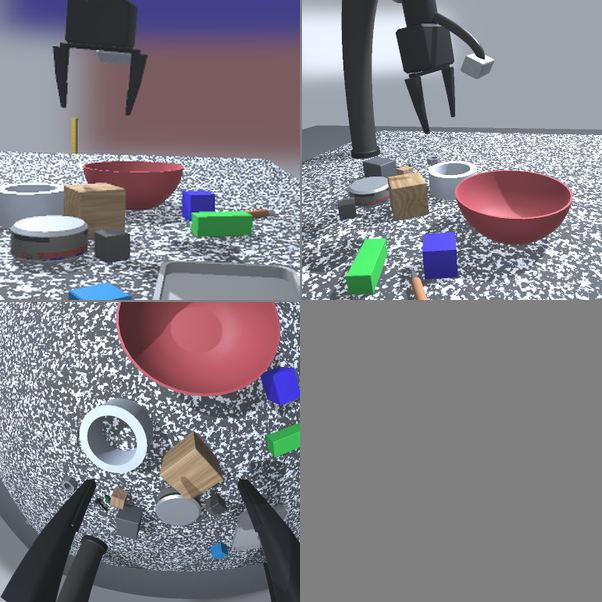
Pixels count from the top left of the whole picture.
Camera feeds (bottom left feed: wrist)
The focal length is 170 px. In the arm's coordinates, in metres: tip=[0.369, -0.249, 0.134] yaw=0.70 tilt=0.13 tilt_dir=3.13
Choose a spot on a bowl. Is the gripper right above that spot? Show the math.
Bowl: at (199, 343)
Going straight down, the gripper lands at: (177, 415)
Offset right in the picture ≈ 0.030 m
Offset up in the picture ≈ 0.105 m
Picture right, in the arm's axes = (cos(yaw), sin(yaw)) = (cos(0.70), sin(0.70)) = (0.765, 0.644)
Picture up, in the arm's axes = (-sin(yaw), cos(yaw)) = (-0.644, 0.765)
Move = offset right × picture right + offset up × picture up = 0.030 × (0.765, 0.644) + 0.105 × (-0.644, 0.765) = (-0.045, 0.100) m
New position = tip + move = (0.369, -0.249) + (-0.045, 0.100) = (0.324, -0.149) m
Distance to move = √((-0.045)² + 0.100²) = 0.110 m
Lined up (within 0.02 m)? 0.110 ≥ 0.02, so no
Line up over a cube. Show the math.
Cube: at (215, 505)
Going straight down, the gripper lands at: (177, 415)
Offset right in the picture ≈ 0.075 m
Offset up in the picture ≈ -0.151 m
Picture right, in the arm's axes = (cos(yaw), sin(yaw)) = (cos(0.70), sin(0.70)) = (0.765, 0.644)
Picture up, in the arm's axes = (-sin(yaw), cos(yaw)) = (-0.644, 0.765)
Move = offset right × picture right + offset up × picture up = 0.075 × (0.765, 0.644) + (-0.151) × (-0.644, 0.765) = (0.155, -0.067) m
New position = tip + move = (0.369, -0.249) + (0.155, -0.067) = (0.524, -0.316) m
Distance to move = √(0.155² + (-0.067)²) = 0.169 m
Lined up before the move (within 0.02 m)? 0.169 ≥ 0.02, so no
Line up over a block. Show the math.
Block: at (190, 467)
Going straight down, the gripper lands at: (177, 415)
Offset right in the picture ≈ 0.021 m
Offset up in the picture ≈ -0.051 m
Picture right, in the arm's axes = (cos(yaw), sin(yaw)) = (cos(0.70), sin(0.70)) = (0.765, 0.644)
Picture up, in the arm's axes = (-sin(yaw), cos(yaw)) = (-0.644, 0.765)
Move = offset right × picture right + offset up × picture up = 0.021 × (0.765, 0.644) + (-0.051) × (-0.644, 0.765) = (0.049, -0.025) m
New position = tip + move = (0.369, -0.249) + (0.049, -0.025) = (0.418, -0.274) m
Distance to move = √(0.049² + (-0.025)²) = 0.055 m
Lined up before the move (within 0.02 m)? 0.055 ≥ 0.02, so no
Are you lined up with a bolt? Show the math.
Bolt: at (77, 438)
Going straight down, the gripper lands at: (177, 415)
Offset right in the picture ≈ -0.179 m
Offset up in the picture ≈ -0.040 m
Picture right, in the arm's axes = (cos(yaw), sin(yaw)) = (cos(0.70), sin(0.70)) = (0.765, 0.644)
Picture up, in the arm's axes = (-sin(yaw), cos(yaw)) = (-0.644, 0.765)
Move = offset right × picture right + offset up × picture up = -0.179 × (0.765, 0.644) + (-0.040) × (-0.644, 0.765) = (-0.111, -0.146) m
New position = tip + move = (0.369, -0.249) + (-0.111, -0.146) = (0.258, -0.395) m
Distance to move = √((-0.111)² + (-0.146)²) = 0.183 m
Lined up (within 0.02 m)? 0.183 ≥ 0.02, so no
